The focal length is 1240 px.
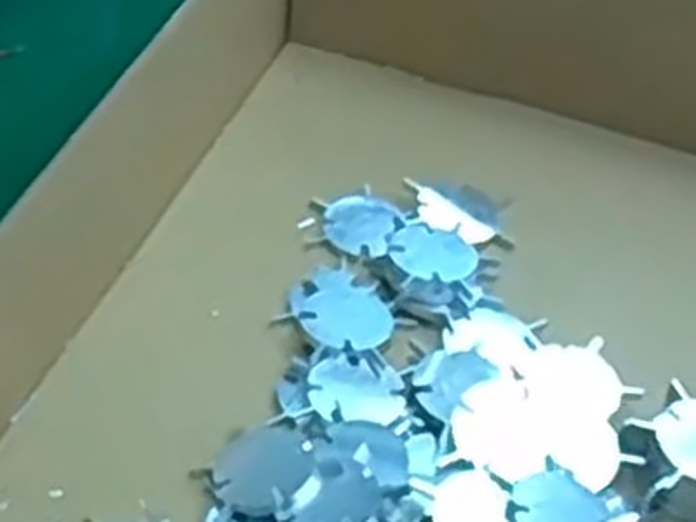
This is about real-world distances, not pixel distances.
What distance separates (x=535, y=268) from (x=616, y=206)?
0.05 m

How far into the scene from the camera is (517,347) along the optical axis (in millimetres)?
440

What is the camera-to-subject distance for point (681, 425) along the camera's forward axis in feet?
1.33

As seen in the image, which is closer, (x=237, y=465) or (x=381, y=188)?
(x=237, y=465)

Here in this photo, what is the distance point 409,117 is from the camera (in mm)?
529

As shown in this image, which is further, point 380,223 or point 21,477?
point 380,223

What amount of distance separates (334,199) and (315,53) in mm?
96

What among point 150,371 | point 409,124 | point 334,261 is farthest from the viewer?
point 409,124

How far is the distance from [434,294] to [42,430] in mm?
147

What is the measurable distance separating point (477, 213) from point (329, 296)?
7.9 cm

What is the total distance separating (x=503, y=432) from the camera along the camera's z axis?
408 mm

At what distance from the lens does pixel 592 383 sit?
0.43 meters

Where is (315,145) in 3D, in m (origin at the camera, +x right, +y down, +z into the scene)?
(-0.014, -0.048, 0.516)

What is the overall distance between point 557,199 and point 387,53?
110 mm

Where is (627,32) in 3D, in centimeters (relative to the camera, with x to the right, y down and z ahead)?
(11.1, -9.2, 52.0)

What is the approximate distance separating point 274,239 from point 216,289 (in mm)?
35

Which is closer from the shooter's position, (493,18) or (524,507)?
(524,507)

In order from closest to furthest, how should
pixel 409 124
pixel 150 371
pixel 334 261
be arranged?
pixel 150 371
pixel 334 261
pixel 409 124

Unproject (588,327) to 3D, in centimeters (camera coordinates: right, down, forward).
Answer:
(8.4, 2.4, 45.4)

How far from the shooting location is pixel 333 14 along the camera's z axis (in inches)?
21.68

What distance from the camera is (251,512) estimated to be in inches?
15.01

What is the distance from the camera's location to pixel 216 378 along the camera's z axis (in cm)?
42.5

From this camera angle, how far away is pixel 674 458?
0.40m
